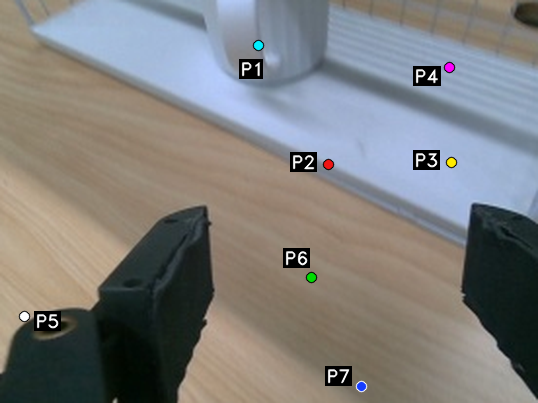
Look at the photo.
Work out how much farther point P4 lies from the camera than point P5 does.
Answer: 6.3 centimetres
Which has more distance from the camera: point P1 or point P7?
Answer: point P1
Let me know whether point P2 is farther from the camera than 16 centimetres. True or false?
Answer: true
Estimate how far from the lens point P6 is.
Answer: 21.7 centimetres
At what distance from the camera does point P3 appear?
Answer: 23.3 centimetres
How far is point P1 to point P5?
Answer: 17.9 centimetres
